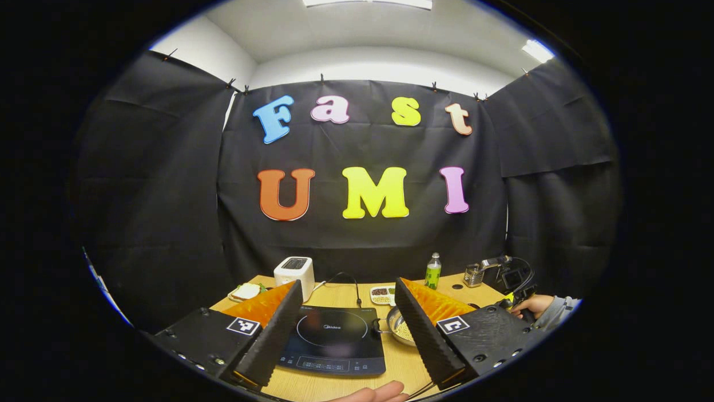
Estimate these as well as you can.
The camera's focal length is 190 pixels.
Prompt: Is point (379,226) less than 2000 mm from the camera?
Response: Yes.

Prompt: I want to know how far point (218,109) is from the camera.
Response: About 741 mm.

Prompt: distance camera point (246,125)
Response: About 906 mm.

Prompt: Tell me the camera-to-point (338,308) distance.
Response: About 494 mm.

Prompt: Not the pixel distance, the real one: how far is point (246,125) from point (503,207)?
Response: About 1705 mm.

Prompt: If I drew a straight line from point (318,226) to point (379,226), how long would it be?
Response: About 305 mm.

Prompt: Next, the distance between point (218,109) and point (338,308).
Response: About 1332 mm.

